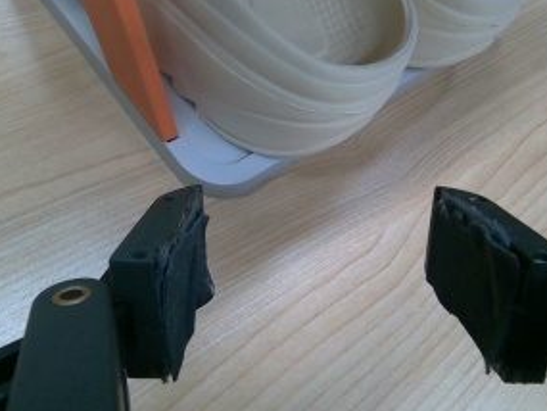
Weighing pixel (509, 68) against pixel (169, 360) for camera distance, the nearer is pixel (169, 360).
Weighing pixel (221, 396) against pixel (223, 166) for camera distance, the nearer is pixel (221, 396).
Weighing pixel (14, 271) against pixel (507, 158) for camera distance, the nearer is pixel (14, 271).
In the real scene, pixel (223, 166) and pixel (509, 68) are separated by 8.2 inches, point to point.
Straight-line distance, pixel (14, 271) to pixel (169, 360): 3.9 inches.
From the viewpoint of this photo, pixel (283, 150) is 6.6 inches away.
